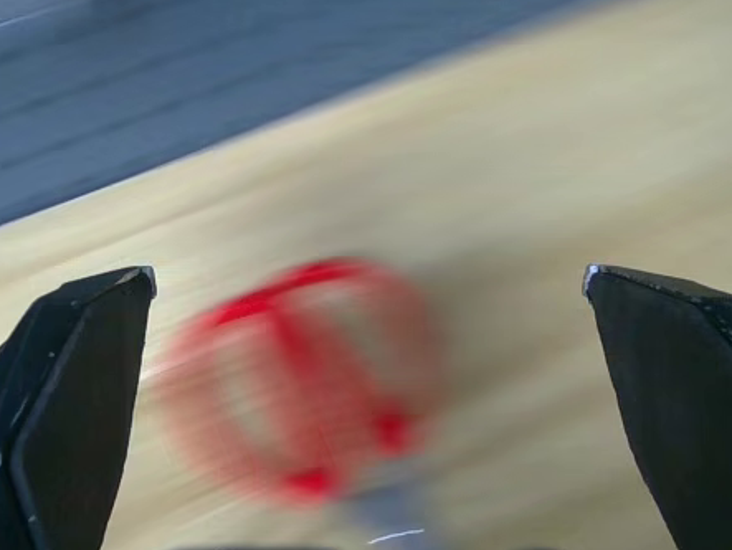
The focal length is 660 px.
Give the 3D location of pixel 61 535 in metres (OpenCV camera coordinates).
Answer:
(-0.032, 0.028, 0.068)

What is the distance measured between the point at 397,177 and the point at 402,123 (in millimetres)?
32

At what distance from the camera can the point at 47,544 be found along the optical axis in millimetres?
65

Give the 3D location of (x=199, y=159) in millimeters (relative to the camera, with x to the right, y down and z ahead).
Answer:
(-77, -53, 294)

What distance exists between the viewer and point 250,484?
0.22 metres

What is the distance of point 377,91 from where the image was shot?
312 millimetres

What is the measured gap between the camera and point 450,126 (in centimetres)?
30.0

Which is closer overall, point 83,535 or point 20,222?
point 83,535

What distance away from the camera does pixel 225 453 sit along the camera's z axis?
0.753ft

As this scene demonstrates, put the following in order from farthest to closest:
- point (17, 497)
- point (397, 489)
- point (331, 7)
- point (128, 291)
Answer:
point (331, 7) → point (397, 489) → point (128, 291) → point (17, 497)

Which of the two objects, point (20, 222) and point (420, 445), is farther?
point (20, 222)

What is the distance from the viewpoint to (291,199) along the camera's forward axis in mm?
282

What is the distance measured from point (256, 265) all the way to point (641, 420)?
193 millimetres

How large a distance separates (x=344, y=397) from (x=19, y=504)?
0.18m

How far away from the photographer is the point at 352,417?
0.771 ft

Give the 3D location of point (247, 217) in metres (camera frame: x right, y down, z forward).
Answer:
(-0.051, -0.025, 0.277)

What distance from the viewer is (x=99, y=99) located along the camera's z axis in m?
0.25

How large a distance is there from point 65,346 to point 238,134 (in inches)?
9.59

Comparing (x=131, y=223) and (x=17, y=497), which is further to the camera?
(x=131, y=223)

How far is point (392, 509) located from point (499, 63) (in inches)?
8.41

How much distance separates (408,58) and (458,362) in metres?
0.16

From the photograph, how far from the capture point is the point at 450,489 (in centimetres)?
22.1

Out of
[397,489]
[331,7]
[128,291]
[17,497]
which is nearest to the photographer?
[17,497]
